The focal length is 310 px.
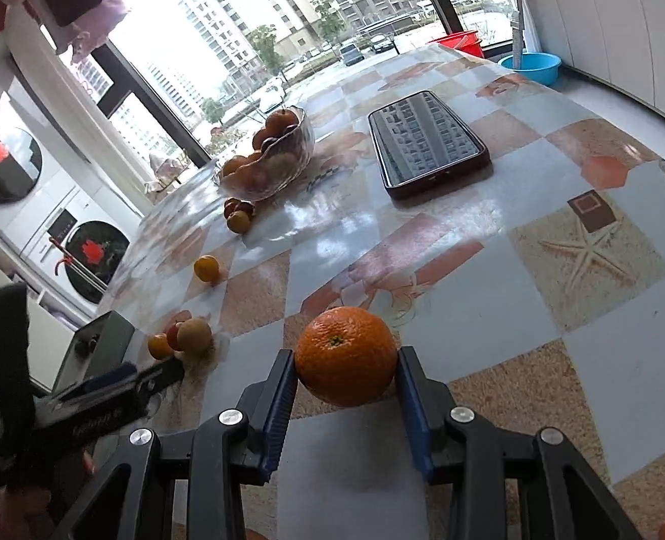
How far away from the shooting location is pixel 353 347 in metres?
0.101

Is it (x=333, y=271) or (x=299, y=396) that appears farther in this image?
(x=333, y=271)

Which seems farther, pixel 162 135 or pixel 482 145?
pixel 162 135

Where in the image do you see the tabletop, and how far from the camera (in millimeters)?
(529,288), 114 millimeters

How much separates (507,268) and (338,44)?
3.226 m

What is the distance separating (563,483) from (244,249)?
0.887 ft

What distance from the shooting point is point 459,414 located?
72 millimetres

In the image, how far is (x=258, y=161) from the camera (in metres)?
0.268

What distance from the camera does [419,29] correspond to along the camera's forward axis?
1.980 m

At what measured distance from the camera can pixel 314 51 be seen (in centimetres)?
250.3

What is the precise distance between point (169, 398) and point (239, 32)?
3.193 meters

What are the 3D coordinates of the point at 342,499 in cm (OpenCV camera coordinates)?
(0.3, 9.1, 9.9)

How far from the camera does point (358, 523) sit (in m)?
0.089

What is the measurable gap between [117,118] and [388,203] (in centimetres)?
214.4

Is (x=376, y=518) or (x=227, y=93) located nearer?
(x=376, y=518)

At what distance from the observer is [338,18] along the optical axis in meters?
2.276

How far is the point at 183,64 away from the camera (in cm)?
220.0

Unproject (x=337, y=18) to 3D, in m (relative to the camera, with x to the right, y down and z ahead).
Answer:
(0.020, -2.435, 2.280)

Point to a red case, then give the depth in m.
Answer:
(428, 145), 0.208 m
